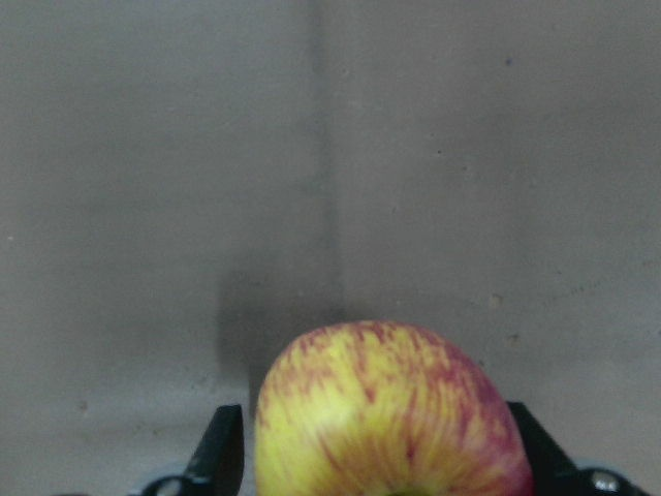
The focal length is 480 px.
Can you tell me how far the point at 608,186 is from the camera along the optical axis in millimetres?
154

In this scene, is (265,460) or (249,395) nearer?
(265,460)

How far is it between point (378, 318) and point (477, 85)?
8.2cm

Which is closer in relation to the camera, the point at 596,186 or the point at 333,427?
the point at 333,427

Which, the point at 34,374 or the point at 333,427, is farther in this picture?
the point at 34,374

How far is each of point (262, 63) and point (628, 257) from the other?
0.437ft

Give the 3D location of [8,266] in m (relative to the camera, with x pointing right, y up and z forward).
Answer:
(-0.106, -0.005, 0.156)

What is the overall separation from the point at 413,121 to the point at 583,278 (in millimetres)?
74

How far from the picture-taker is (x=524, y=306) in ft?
0.507

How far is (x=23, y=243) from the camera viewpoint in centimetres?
15.6

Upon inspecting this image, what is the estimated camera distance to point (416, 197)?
0.154 meters

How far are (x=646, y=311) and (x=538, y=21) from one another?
0.327ft

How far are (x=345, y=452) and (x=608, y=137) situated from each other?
130mm

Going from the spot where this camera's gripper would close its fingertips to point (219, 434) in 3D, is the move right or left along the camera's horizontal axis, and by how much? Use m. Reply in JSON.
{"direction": "left", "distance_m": 0.043}

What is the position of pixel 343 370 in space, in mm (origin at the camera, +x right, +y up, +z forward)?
(2, -25, 100)

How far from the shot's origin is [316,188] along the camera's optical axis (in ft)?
0.507

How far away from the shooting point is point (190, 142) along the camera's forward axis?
0.155m

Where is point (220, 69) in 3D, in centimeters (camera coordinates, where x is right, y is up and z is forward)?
(-3.6, 5.8, 15.4)

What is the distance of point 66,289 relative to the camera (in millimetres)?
156

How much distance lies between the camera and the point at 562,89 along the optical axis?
15.4 cm

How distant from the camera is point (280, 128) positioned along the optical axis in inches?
6.08

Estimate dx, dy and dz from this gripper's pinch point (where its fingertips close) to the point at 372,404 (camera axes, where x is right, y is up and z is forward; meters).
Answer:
(-0.004, 0.028, -0.068)

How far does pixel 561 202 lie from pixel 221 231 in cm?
11.0

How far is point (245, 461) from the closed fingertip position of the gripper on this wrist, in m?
0.042
